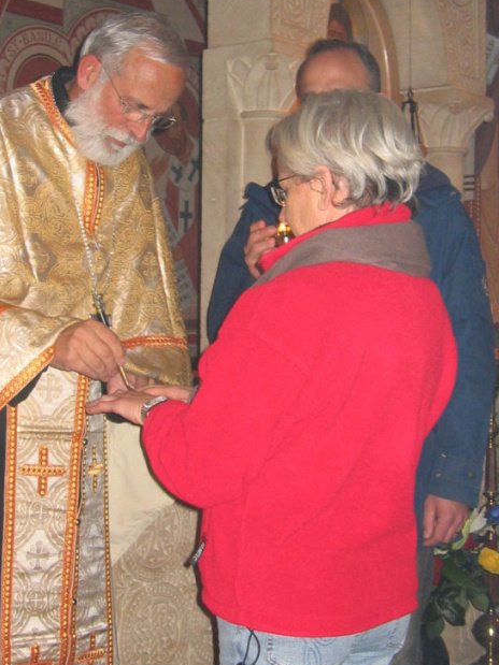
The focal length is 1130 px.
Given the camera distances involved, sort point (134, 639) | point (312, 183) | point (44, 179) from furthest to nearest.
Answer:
point (134, 639) → point (44, 179) → point (312, 183)

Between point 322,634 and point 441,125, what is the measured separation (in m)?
2.90

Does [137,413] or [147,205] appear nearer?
[137,413]

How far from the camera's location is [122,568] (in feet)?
10.6

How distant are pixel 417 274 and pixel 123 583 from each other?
1.75m

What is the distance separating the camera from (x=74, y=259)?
2.56 meters

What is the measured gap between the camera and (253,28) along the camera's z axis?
340 cm

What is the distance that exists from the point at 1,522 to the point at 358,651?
0.84 meters

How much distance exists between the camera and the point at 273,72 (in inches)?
132

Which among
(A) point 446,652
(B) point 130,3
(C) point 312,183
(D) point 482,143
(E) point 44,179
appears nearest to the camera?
(C) point 312,183

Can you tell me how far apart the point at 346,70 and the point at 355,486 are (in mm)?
1353

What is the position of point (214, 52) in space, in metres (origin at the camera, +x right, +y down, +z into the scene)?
(-0.11, -0.87, 3.46)

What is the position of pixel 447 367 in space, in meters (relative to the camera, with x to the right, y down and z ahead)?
(0.36, 0.06, 2.06)

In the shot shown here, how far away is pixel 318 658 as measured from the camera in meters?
1.82

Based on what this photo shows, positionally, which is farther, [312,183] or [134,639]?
[134,639]

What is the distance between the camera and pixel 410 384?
1769 millimetres

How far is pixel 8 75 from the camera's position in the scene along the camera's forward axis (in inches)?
237

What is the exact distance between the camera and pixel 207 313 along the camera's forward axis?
10.6 feet

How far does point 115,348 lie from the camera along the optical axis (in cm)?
220

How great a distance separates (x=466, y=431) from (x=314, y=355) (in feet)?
3.45

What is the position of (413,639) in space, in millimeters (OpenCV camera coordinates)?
(399, 748, 2771)

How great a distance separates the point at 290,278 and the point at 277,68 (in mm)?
1777

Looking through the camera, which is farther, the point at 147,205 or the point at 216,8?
the point at 216,8
